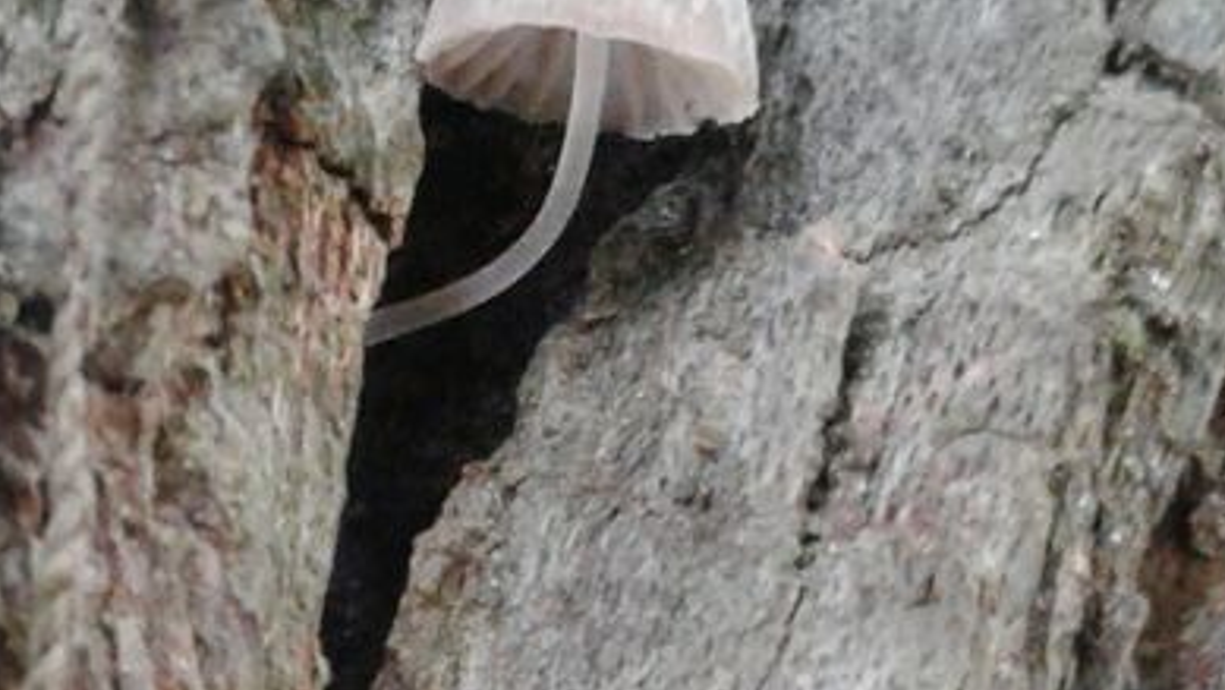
Question: From the camera, how far is the mushroom near x=584, y=36?
Answer: Approx. 0.108 m.

Question: What's the range from the camera to the mushroom stem?
Answer: Approx. 0.113 m.

Question: Depth of the point at x=281, y=436 from the viewer?
Answer: Approx. 0.105 m.

Question: What is the depth value of the point at x=719, y=549?
Answer: Approx. 0.106 m.

Question: What is the depth value of the point at x=1135, y=345?
Answer: Approx. 0.106 m.

Question: How far is the mushroom near x=584, y=36 located from the mushroom stem near x=540, y=222?
Answer: Approx. 0.007 m.

Question: need distance the point at x=719, y=549 to the point at x=193, y=231
Answer: Approx. 0.017 m.

Question: Quick one: depth of the point at x=193, y=231?
Answer: Approx. 0.101 m.

